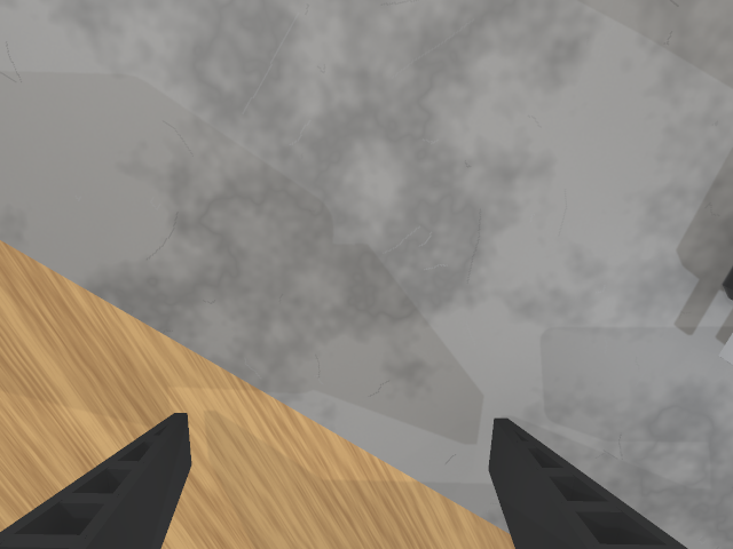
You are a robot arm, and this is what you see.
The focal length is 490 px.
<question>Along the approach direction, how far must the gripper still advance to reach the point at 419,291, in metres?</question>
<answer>0.007 metres</answer>
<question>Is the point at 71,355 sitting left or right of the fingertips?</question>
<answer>left</answer>
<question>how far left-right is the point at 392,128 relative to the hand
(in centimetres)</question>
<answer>1.3 centimetres right</answer>
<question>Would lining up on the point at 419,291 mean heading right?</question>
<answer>yes</answer>
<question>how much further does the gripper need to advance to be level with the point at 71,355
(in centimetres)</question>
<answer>1.1 centimetres</answer>
